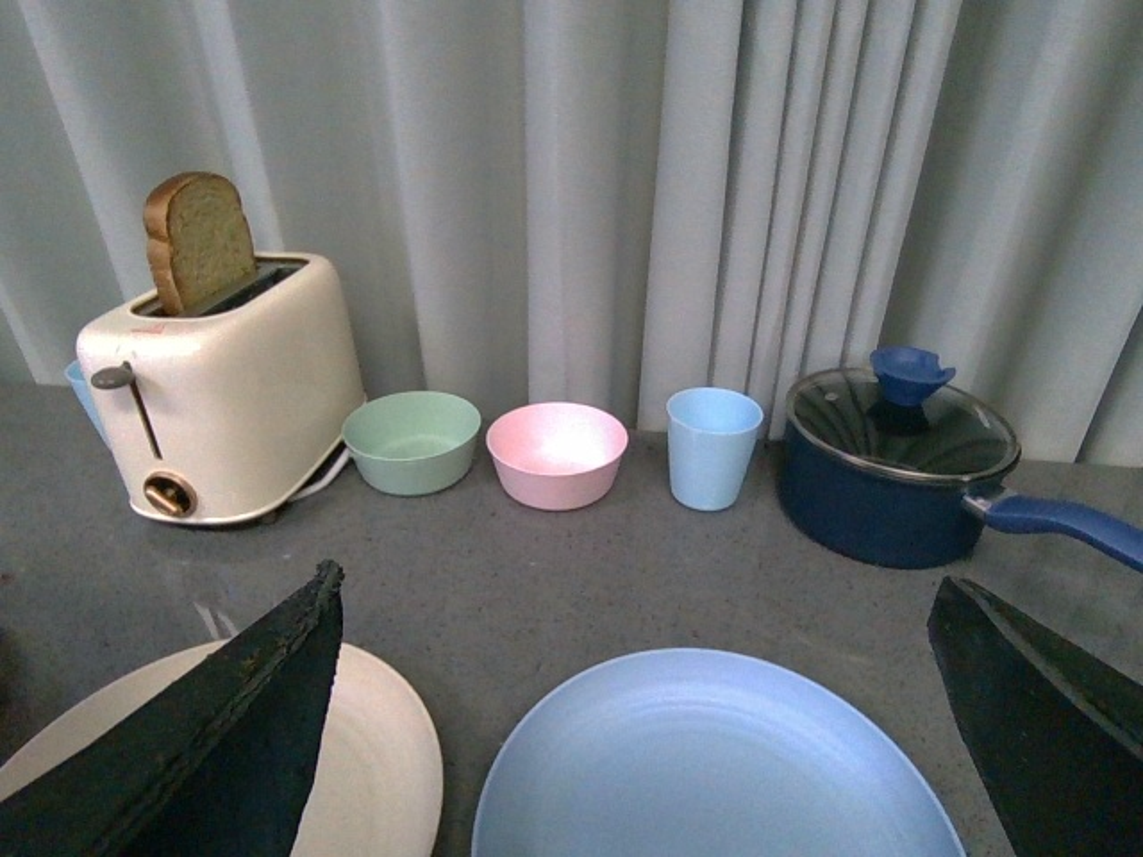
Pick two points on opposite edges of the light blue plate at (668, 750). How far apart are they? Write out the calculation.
Real size ≈ 20.6 cm
Opposite edges: (499, 753), (902, 753)
Size in the image = 902 − 499 = 403 px
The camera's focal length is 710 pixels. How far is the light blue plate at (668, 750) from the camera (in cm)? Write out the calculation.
Distance = focal length × real size / size in the image = 710 × 20.6 / 403 = 36.3 cm
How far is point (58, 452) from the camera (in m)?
0.651
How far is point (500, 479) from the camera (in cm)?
59.4
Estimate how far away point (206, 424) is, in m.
0.495
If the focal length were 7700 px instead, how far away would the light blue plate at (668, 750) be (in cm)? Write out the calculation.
Distance = focal length × real size / size in the image = 7700 × 20.6 / 403 = 393.6 cm
